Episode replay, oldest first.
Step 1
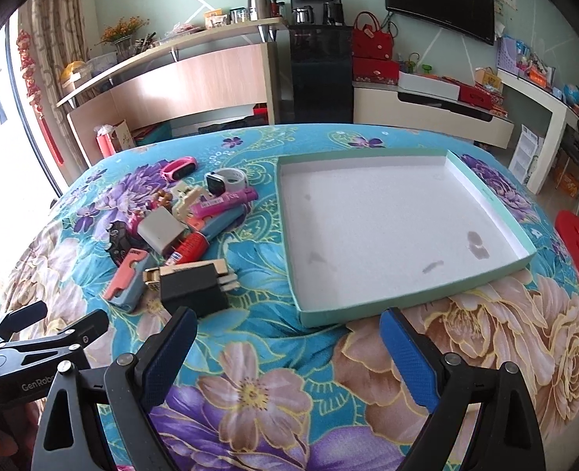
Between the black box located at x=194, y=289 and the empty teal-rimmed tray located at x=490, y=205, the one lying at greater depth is the empty teal-rimmed tray.
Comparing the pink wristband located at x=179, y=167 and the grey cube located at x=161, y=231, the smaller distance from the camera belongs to the grey cube.
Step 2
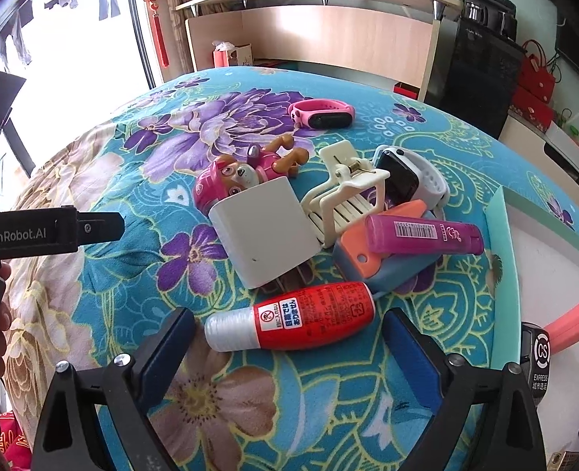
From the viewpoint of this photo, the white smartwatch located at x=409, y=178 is 14.0 cm away.
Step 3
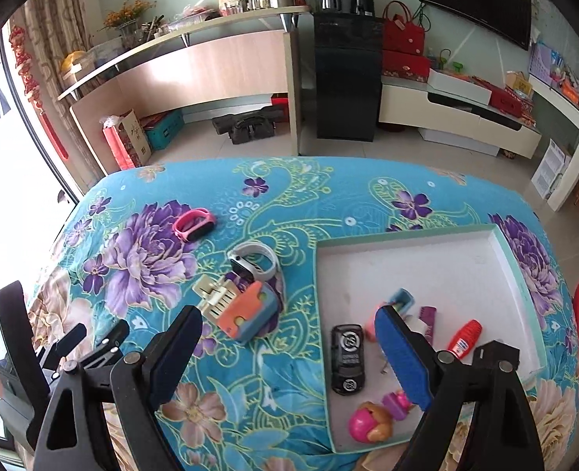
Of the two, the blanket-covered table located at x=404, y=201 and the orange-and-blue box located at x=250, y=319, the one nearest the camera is the orange-and-blue box.
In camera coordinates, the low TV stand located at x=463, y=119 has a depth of 97.4 cm.
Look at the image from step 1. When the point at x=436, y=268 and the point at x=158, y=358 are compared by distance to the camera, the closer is the point at x=158, y=358.
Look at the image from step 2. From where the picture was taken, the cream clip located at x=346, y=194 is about 11.8 cm away.
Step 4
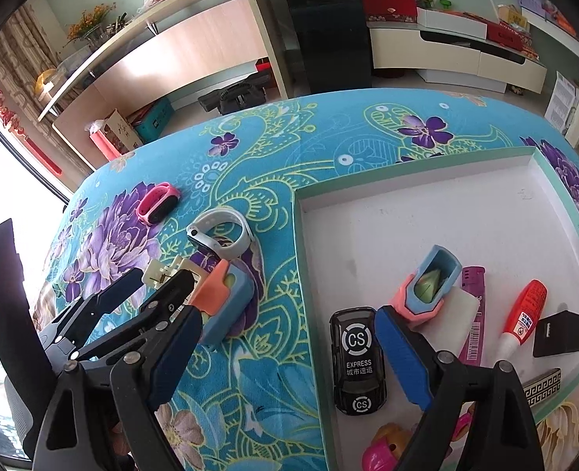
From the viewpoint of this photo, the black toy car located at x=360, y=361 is 11.7 cm away.
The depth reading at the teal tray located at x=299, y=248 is 16.6 cm.
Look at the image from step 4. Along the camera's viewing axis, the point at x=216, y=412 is 14.1 cm out.
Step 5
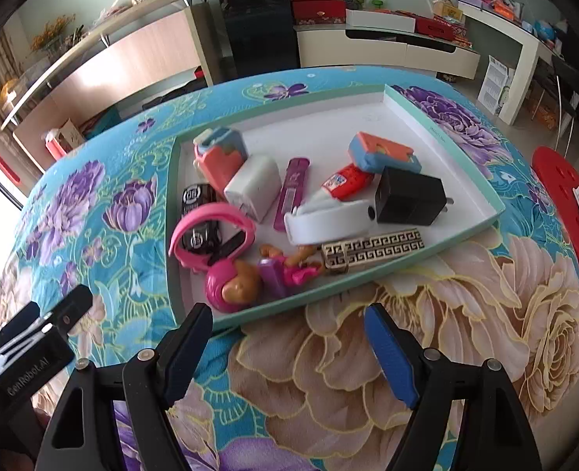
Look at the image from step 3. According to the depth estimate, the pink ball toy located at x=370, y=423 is 14.7 cm from the camera.
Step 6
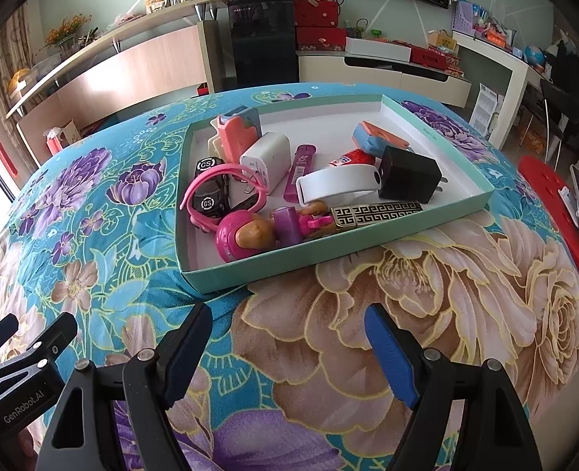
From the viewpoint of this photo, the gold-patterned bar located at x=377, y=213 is 17.4 cm away.
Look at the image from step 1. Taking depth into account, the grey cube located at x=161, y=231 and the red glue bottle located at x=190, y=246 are 4.2 cm apart.
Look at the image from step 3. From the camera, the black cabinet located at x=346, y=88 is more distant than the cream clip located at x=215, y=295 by 76.2 cm.
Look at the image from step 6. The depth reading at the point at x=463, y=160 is 20.5 cm.
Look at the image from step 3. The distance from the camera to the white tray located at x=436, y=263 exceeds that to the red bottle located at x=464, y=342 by 8.3 cm.
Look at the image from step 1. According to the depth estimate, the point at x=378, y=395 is 13.5 cm from the camera.
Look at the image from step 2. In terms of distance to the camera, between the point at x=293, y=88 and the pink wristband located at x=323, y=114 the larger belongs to the point at x=293, y=88.
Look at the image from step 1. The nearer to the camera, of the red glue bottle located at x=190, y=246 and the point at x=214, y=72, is the red glue bottle located at x=190, y=246.
